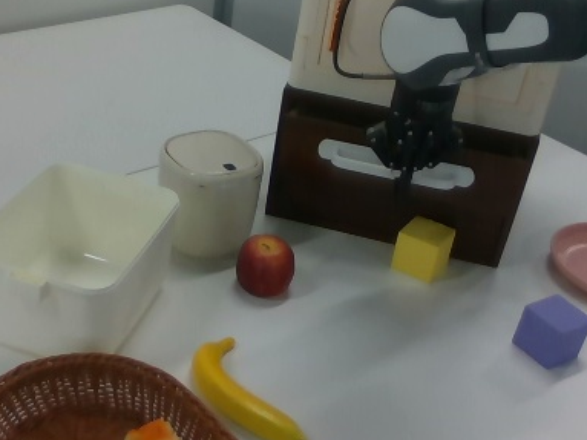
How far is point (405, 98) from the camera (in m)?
1.10
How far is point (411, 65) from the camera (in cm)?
91.7
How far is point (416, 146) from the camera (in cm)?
115.8
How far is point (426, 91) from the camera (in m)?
1.07
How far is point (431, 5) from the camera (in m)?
0.89
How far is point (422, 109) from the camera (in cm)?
109.1
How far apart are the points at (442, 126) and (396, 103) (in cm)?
7.0
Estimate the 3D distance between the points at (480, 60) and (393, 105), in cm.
27.8
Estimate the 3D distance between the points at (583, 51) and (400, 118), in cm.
37.2
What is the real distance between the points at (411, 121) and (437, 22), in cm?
26.4
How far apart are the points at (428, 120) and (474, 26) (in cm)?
26.7
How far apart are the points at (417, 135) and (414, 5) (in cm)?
27.0
